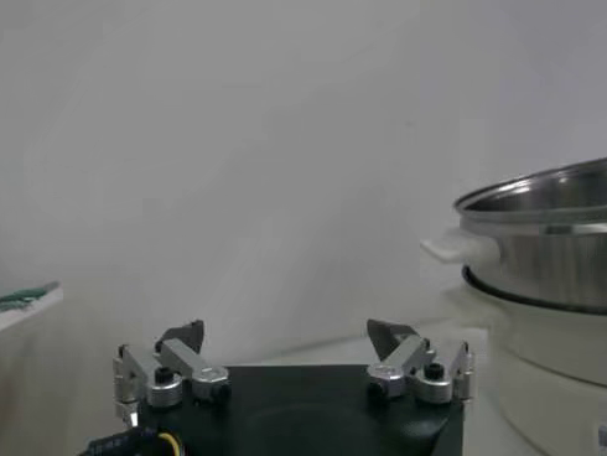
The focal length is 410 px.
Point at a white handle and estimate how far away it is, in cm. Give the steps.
Position in the image: (461, 247)
Opposite edges: (420, 243), (499, 250)
Size in the image = sqrt((499 - 420)^2 + (250 - 243)^2) = 79 px
True size: about 7.1 cm
Depth = focal length * true size / size in the image = 410 * 7.1 / 79 = 36.8 cm
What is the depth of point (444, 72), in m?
0.626
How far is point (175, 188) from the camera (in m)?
0.674
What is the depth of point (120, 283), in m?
0.701
